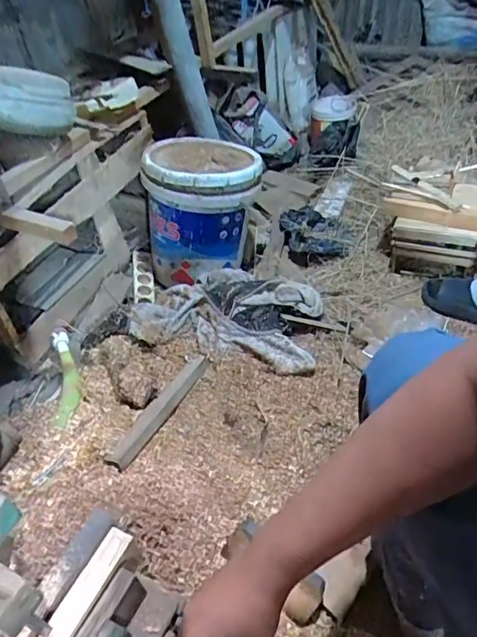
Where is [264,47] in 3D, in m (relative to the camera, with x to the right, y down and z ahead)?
(0.095, -0.979, 1.712)

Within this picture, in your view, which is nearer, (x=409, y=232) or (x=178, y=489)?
(x=178, y=489)

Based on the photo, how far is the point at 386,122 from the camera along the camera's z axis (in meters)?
1.792

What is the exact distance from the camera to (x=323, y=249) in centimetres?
137.3

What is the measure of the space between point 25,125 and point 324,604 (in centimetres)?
98.7

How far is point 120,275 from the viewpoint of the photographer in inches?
49.46

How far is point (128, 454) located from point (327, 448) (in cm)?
40.0

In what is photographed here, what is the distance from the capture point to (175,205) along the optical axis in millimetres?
1130

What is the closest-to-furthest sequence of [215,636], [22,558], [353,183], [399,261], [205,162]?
1. [215,636]
2. [22,558]
3. [205,162]
4. [399,261]
5. [353,183]

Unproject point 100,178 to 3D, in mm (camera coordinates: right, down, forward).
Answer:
(-322, -327, 1111)

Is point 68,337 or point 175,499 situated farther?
point 68,337

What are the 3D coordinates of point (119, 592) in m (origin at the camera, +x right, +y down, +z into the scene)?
(-0.139, 0.320, 0.555)

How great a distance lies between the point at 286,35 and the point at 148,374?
4.427 ft

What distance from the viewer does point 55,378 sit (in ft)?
3.569

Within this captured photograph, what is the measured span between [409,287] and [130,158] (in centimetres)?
82.3

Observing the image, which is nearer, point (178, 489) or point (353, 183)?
point (178, 489)

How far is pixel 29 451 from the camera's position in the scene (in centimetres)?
89.3

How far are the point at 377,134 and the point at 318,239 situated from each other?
604 millimetres

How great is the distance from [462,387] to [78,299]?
1.062 m

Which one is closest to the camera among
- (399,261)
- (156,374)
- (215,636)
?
(215,636)

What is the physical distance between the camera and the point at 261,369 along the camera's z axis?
1098 millimetres

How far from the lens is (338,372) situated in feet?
3.568

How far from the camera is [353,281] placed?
1.309m
